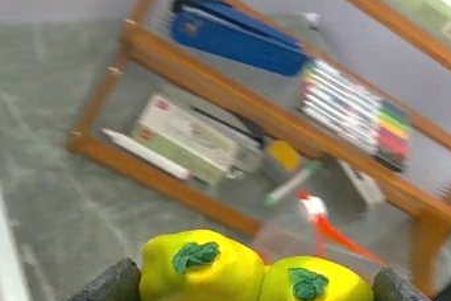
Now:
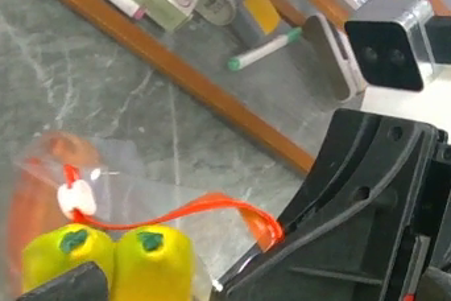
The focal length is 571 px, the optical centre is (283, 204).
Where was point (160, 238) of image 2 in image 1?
moved
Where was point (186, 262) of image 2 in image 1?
moved
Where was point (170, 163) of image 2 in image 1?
hidden
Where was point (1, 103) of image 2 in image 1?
[94, 263]
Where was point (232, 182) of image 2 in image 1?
hidden
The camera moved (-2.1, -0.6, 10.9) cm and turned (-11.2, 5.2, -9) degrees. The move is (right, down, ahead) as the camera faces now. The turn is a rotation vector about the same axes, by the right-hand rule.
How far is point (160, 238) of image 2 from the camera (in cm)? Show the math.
Same point in image 1: it moved, so can't triangulate
Depth ≈ 20.1 cm
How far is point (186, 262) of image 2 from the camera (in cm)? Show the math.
Same point in image 1: it moved, so can't triangulate
Depth ≈ 20.5 cm
